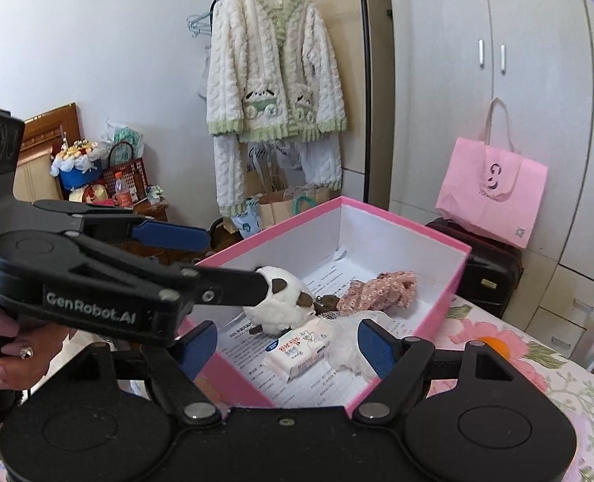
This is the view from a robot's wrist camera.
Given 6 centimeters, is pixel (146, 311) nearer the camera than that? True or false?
false
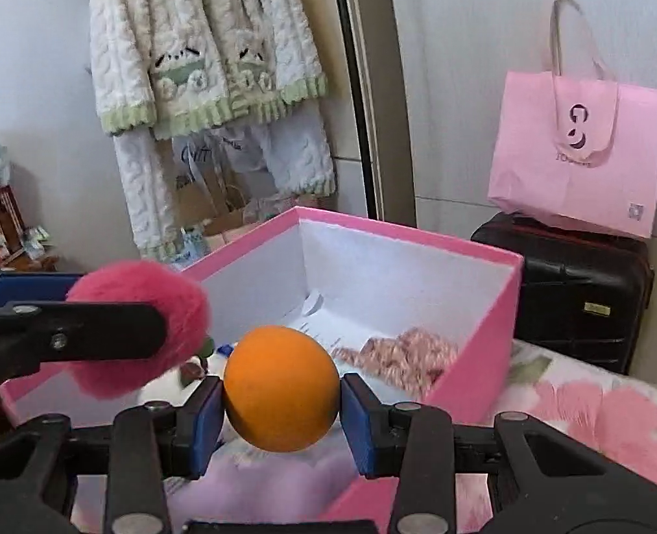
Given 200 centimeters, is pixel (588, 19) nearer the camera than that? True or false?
true
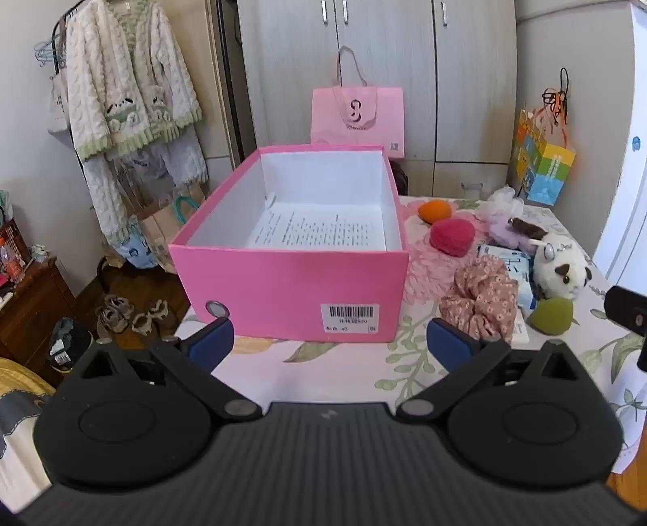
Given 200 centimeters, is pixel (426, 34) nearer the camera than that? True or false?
true
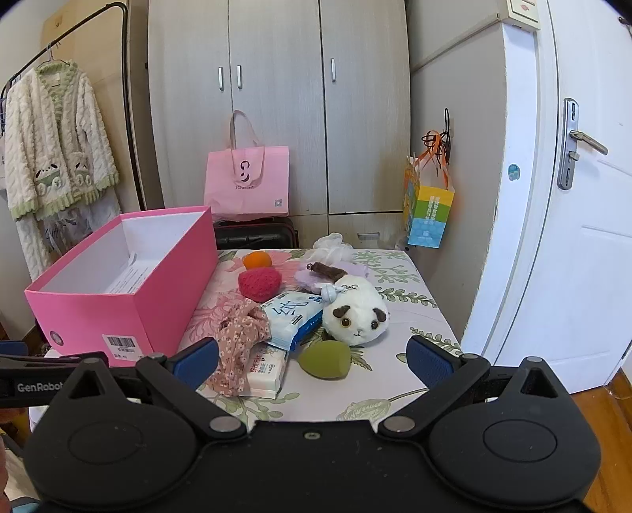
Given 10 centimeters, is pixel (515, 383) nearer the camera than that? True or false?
true
